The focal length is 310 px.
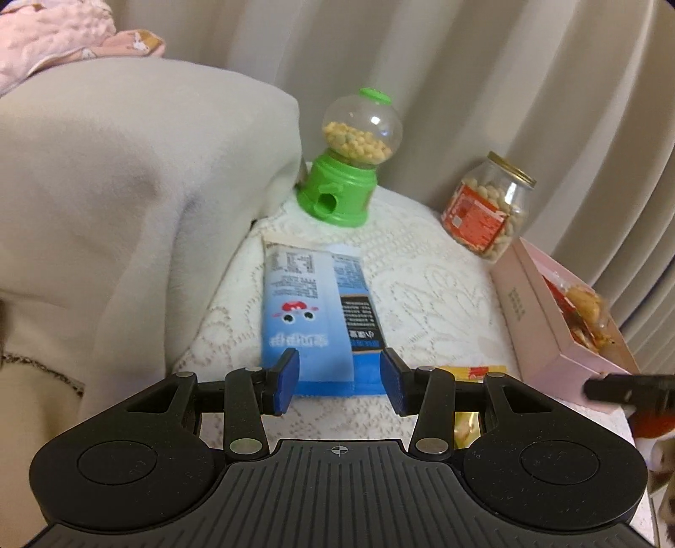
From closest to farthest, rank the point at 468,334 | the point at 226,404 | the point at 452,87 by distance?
the point at 226,404 → the point at 468,334 → the point at 452,87

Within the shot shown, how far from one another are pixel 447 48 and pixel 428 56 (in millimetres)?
35

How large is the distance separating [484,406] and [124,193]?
150 mm

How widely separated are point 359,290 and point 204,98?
17.8 cm

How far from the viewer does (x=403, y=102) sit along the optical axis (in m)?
0.430

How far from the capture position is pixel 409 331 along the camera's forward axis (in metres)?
0.260

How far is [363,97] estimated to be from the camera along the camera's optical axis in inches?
11.28

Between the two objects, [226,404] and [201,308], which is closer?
[226,404]

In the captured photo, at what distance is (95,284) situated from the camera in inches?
5.36

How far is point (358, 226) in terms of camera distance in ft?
1.184

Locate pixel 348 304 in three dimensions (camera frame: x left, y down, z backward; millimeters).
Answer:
(-7, 20, -232)

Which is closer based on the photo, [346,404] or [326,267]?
[346,404]

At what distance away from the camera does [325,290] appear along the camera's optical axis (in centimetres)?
23.5

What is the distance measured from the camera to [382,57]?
36.4cm

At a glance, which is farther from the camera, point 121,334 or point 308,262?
point 308,262

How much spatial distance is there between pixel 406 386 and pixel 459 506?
59 millimetres

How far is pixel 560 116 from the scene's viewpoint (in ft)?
1.272

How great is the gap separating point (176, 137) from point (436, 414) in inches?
5.25

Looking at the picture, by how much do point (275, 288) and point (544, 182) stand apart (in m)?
0.509

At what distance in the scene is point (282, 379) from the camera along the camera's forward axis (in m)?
0.102

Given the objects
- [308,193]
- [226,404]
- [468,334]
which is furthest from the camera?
[308,193]

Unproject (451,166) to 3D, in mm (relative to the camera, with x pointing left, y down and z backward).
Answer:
(-183, -180, -467)

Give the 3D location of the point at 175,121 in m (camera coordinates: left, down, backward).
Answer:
(0.071, -0.068, -0.112)
